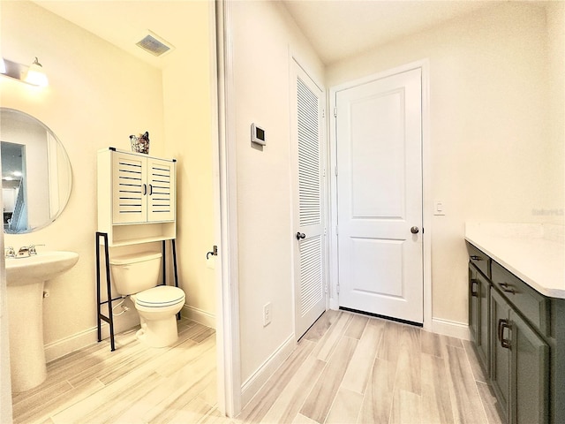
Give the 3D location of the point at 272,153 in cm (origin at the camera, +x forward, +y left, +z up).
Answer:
(163, 7, 40)

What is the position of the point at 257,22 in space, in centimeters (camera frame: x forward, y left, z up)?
(149, 16, 118)

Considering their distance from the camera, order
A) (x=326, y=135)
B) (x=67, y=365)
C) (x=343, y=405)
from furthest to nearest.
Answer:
1. (x=326, y=135)
2. (x=67, y=365)
3. (x=343, y=405)

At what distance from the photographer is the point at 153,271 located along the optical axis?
2215 mm

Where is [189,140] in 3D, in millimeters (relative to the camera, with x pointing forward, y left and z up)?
(2379, 929, 718)

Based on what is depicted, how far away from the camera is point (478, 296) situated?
5.15ft

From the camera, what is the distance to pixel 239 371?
1289mm

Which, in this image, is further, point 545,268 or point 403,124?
point 403,124

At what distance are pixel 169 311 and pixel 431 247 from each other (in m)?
2.23

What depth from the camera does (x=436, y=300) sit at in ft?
6.72

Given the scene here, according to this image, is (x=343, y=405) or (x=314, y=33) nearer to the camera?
(x=343, y=405)

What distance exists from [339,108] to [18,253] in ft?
9.29

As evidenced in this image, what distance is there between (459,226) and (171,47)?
2.98 metres

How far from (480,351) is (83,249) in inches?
118

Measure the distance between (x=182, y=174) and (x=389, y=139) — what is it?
205cm

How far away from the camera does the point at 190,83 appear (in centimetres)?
233

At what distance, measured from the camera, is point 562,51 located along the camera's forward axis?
1.50 metres

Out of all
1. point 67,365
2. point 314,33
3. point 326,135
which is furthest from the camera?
point 326,135

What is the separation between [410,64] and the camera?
2.11 meters

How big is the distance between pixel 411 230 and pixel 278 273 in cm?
127

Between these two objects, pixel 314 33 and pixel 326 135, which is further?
pixel 326 135

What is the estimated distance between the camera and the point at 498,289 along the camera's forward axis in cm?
119

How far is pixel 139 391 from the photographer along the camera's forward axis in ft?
4.76
